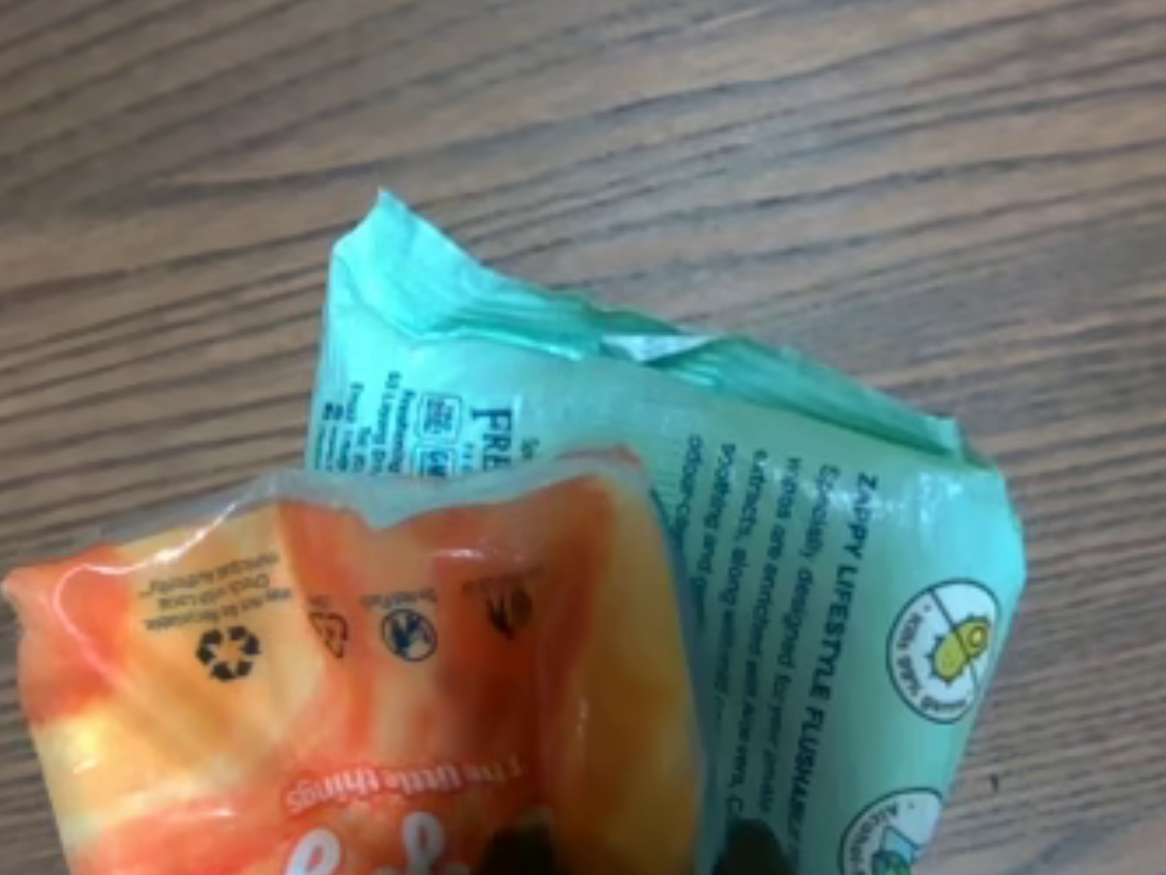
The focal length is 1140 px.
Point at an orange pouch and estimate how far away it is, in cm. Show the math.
Location: (351, 673)
Edges: (58, 811), (698, 778)
Apparent size = √((698 - 58)² + (811 - 778)²) = 641 px
Real size ≈ 5.0 cm
Distance from the camera = focal length · real size / apparent size = 1140 · 5.0 / 641 = 8.9 cm
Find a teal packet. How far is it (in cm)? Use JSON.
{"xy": [842, 523], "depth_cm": 9.8}
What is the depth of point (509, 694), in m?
0.09
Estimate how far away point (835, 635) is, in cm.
9.8
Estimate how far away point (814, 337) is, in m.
0.21
